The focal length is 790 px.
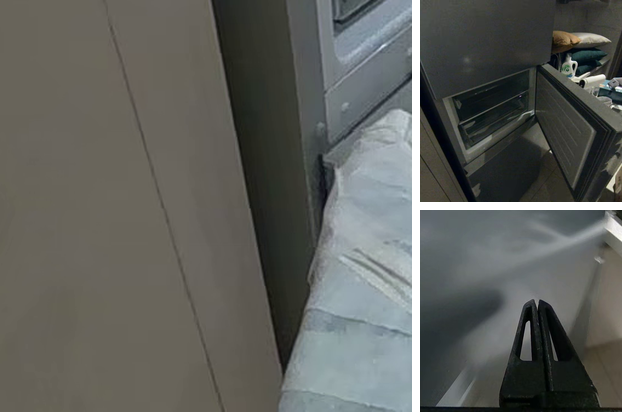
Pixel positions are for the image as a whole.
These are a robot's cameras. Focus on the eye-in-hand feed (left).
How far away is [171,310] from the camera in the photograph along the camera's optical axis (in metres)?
0.588

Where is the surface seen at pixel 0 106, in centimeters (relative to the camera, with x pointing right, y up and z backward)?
(-10.1, 5.1, -42.1)

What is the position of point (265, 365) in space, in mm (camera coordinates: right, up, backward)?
(57, -147, -727)

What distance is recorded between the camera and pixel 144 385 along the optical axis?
1.968 feet

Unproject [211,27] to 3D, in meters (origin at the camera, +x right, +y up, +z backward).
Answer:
(0.005, 0.113, -0.501)

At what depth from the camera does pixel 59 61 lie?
43.4cm

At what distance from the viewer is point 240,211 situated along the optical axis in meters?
0.600

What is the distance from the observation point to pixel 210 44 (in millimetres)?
505

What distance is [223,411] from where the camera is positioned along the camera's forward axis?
0.701 m

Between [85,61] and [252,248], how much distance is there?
247 millimetres

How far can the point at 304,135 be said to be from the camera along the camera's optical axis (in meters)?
0.607

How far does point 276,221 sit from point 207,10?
9.40 inches

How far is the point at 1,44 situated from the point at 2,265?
0.126 metres

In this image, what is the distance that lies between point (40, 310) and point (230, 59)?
224 mm

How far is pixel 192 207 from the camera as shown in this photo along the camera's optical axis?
560 mm

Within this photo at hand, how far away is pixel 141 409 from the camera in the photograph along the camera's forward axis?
61.0cm

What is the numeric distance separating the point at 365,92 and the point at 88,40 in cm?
27.9
